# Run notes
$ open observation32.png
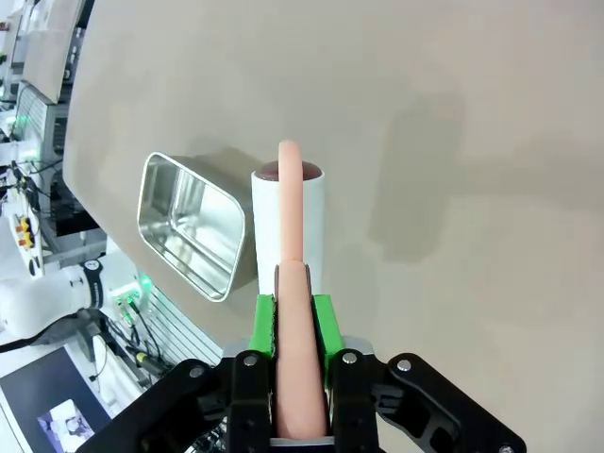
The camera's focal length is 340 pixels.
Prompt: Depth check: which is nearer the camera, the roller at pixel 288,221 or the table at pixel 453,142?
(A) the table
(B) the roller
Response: B

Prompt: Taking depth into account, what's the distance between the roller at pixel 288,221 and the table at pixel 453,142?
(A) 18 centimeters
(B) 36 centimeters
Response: A

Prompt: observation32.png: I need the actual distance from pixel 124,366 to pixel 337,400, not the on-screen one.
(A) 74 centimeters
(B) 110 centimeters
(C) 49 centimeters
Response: B

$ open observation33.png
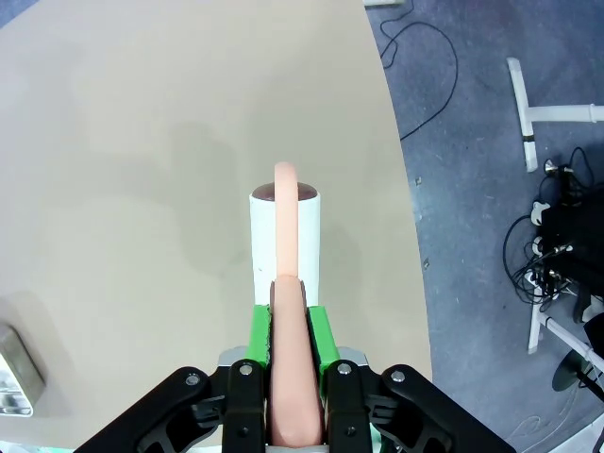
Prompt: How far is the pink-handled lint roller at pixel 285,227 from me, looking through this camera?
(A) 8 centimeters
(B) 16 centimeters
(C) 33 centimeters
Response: B

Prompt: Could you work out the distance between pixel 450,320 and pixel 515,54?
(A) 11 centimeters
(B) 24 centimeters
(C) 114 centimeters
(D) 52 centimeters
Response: C

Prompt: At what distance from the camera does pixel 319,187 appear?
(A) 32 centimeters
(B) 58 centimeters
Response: A

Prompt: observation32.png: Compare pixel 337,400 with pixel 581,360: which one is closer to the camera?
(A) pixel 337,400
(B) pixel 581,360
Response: A

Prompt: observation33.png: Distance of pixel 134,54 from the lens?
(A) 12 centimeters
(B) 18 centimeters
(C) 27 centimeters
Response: C

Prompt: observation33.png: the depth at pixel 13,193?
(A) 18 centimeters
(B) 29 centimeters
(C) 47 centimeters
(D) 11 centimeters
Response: B

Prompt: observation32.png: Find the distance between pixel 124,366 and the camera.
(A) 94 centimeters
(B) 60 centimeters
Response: A

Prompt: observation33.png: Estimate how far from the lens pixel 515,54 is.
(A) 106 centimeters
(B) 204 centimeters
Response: A

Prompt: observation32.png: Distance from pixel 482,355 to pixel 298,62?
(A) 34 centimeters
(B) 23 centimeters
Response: A

